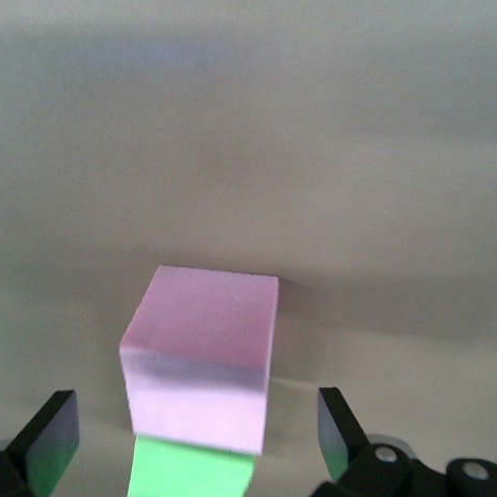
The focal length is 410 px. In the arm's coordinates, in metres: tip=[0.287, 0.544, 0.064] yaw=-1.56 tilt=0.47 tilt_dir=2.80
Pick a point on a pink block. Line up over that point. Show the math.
Pink block: pixel (201, 354)
Going straight down, the gripper lands at: (201, 386)
Error right in the image ≈ -0.001 m
Error up in the image ≈ 0.016 m
Image right, in the arm's axes = (cos(yaw), sin(yaw)) = (cos(-1.56), sin(-1.56)) = (0.011, -1.000)
Image up, in the arm's axes = (-sin(yaw), cos(yaw)) = (1.000, 0.011)
Move = error right * image right + error up * image up = -0.001 * (0.011, -1.000) + 0.016 * (1.000, 0.011) = (0.016, 0.001) m
Goal = tip + move = (0.287, 0.544) + (0.016, 0.001) = (0.303, 0.545) m
Length of the move = sqrt(0.016^2 + 0.001^2) = 0.016 m
Lined up before moving (within 0.02 m)? 0.016 < 0.02, so yes
